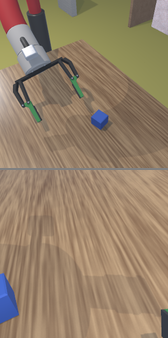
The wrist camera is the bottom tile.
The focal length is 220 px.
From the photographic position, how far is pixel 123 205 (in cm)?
32.9

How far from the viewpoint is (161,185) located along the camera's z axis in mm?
358

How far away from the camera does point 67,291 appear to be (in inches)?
8.59

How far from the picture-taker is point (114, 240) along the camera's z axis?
0.27 meters

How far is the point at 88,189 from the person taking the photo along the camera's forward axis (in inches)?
15.65

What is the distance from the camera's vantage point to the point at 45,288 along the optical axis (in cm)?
22.6

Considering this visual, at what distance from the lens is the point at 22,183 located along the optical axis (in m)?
0.50

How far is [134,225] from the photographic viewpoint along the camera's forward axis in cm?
28.2

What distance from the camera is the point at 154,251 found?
23.9cm
